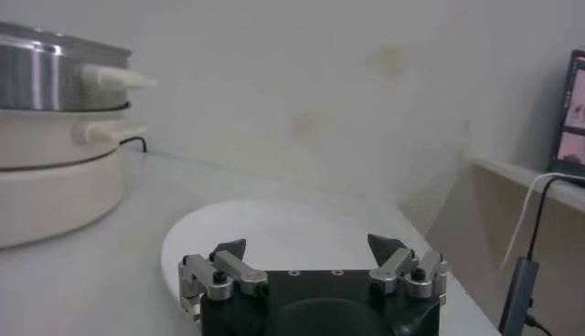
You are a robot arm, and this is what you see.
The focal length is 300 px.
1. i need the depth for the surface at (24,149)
28.6 centimetres.
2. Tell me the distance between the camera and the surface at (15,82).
26.6 centimetres.
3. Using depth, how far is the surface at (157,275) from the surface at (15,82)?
22.4 centimetres.
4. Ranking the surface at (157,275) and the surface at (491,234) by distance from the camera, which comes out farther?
The surface at (491,234).
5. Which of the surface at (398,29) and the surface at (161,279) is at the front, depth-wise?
The surface at (161,279).
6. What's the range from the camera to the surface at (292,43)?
64.6 centimetres.
